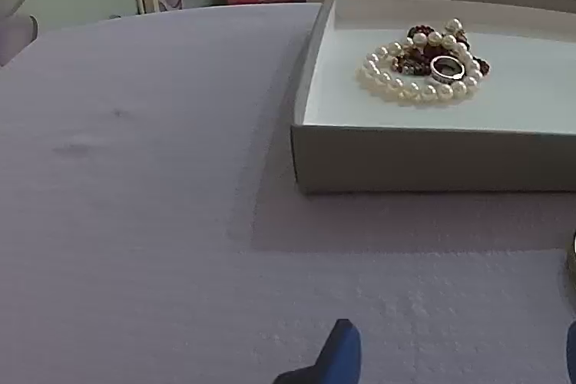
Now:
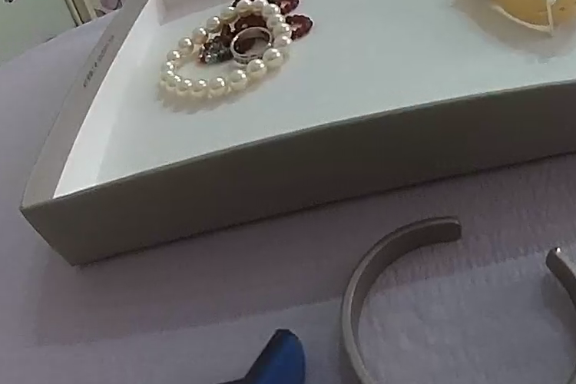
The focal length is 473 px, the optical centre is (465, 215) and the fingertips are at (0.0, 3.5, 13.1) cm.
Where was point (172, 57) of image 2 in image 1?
[371, 59]
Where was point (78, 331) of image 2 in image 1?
[316, 245]
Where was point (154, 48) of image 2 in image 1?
[341, 48]
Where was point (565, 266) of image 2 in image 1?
out of view
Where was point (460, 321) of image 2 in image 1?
out of view
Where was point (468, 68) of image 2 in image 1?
out of view
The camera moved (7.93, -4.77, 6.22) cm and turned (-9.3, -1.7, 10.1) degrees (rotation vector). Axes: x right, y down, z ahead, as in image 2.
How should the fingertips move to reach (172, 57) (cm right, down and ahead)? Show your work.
Same point in image 1: (371, 59)
Lens distortion: too large to triangulate
Depth by eye: about 19.7 cm
Right of the camera: about -14.9 cm
Down from the camera: about -8.0 cm
From the fingertips = (right, down, depth) - fingertips = (-14.9, -8.0, 19.7) - (0.0, 3.5, 13.1) = (-14.9, -11.5, 6.6) cm
If I closed now, would that point be between the fingertips? no
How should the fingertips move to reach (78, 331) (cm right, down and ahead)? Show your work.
Same point in image 1: (316, 245)
Lens distortion: too large to triangulate
Depth by eye: about 11.8 cm
Right of the camera: about -13.3 cm
Down from the camera: about 4.0 cm
From the fingertips = (right, down, depth) - fingertips = (-13.3, 4.0, 11.8) - (0.0, 3.5, 13.1) = (-13.3, 0.5, -1.3) cm
If I closed now, would that point be between the fingertips? no
